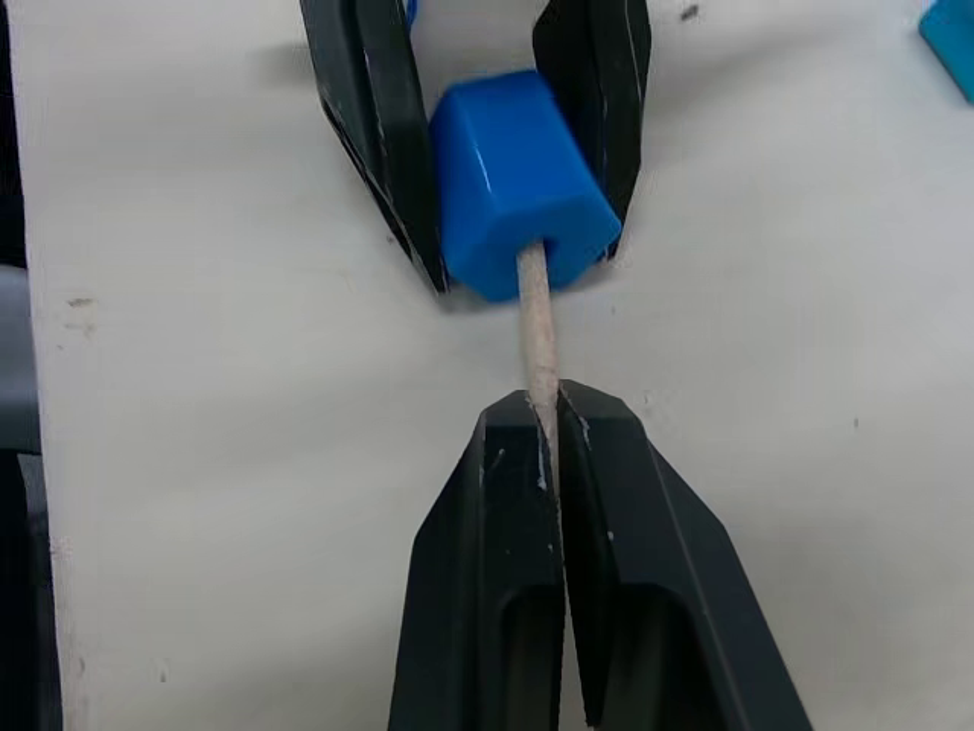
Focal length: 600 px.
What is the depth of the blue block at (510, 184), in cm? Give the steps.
True size ≈ 2.7 cm
Opposite edges: (440, 201), (587, 167)
Apparent size = √((587 − 440)² + (201 − 167)²) = 151 px
Distance from the camera = focal length × true size ÷ apparent size = 600 × 2.7 ÷ 151 = 10.7 cm
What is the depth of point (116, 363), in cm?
11.2
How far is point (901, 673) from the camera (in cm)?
9.0
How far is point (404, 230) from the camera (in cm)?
10.8
